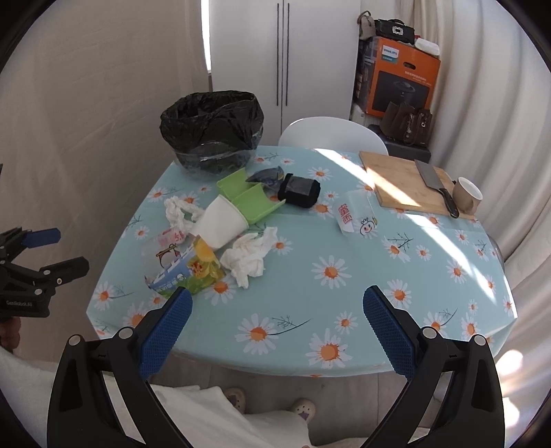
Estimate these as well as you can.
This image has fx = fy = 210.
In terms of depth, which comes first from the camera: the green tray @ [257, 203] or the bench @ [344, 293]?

the bench

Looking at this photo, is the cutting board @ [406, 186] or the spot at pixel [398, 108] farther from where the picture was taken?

the spot at pixel [398, 108]

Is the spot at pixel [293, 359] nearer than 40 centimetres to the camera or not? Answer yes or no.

yes

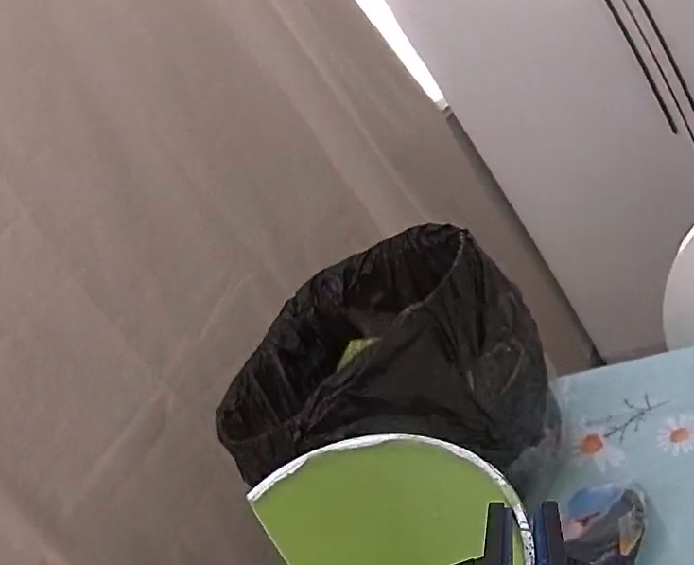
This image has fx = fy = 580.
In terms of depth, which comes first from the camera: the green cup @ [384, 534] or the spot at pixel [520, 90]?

the green cup @ [384, 534]

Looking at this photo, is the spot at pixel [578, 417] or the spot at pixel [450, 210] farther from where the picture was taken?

the spot at pixel [450, 210]

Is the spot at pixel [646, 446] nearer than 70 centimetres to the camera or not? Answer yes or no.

yes

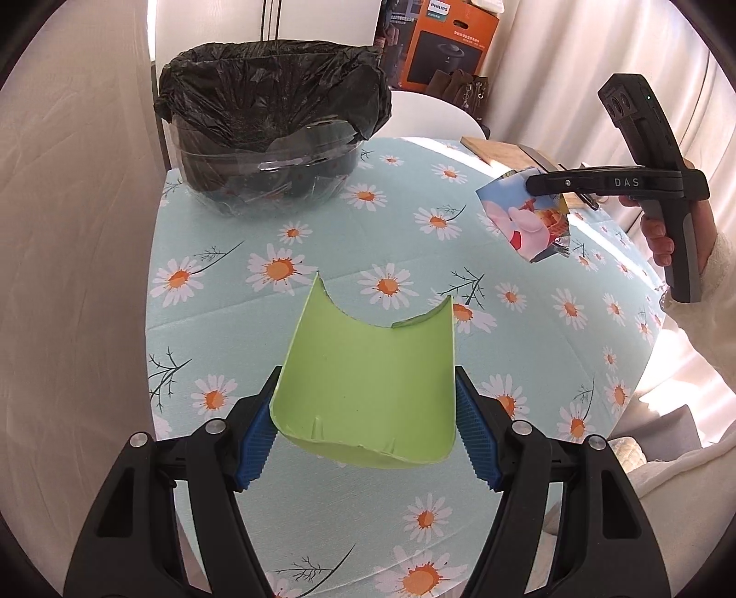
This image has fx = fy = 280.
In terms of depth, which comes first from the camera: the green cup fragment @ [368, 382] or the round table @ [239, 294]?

the green cup fragment

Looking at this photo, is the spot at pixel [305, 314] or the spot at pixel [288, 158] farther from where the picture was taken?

the spot at pixel [288, 158]

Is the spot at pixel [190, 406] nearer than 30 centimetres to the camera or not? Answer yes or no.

yes

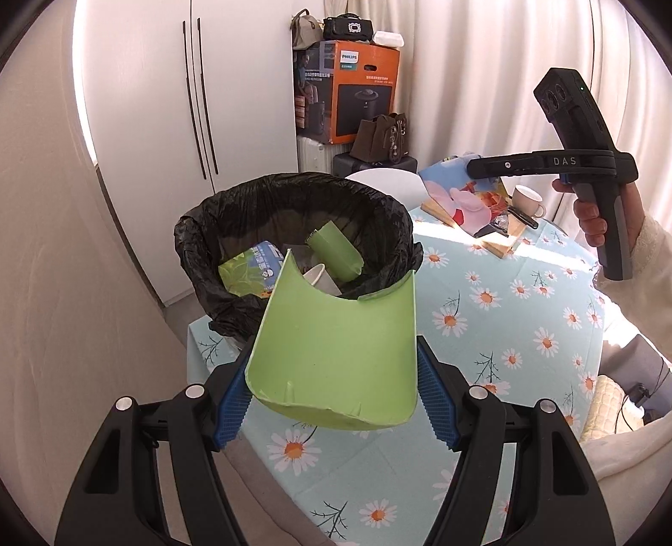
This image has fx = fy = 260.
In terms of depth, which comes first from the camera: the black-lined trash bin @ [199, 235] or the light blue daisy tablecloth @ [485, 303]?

the black-lined trash bin

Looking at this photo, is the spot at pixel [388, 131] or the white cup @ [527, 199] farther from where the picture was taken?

the spot at pixel [388, 131]

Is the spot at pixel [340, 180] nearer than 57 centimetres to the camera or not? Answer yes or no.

yes

